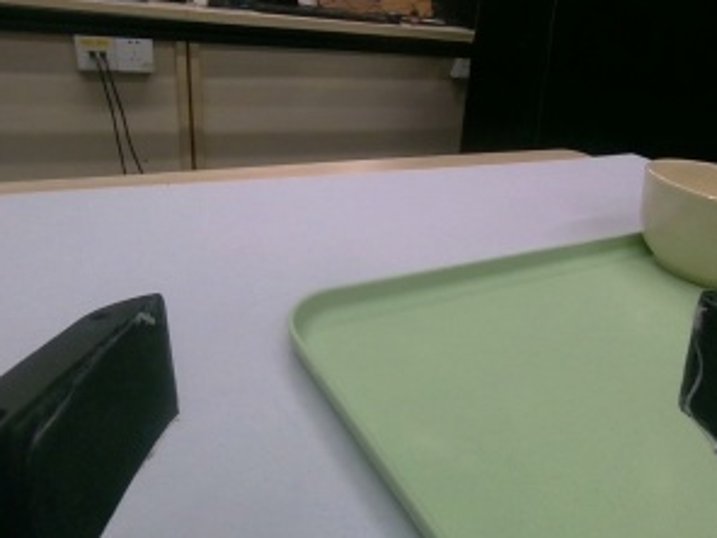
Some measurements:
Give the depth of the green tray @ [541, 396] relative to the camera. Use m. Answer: 0.236 m.
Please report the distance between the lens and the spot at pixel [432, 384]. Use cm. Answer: 23.7 cm.
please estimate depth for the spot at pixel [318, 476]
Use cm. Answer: 19.1 cm.
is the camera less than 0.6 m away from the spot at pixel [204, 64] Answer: No.
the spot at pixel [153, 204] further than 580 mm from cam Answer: No.
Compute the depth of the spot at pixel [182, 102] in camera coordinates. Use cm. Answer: 141.4 cm.
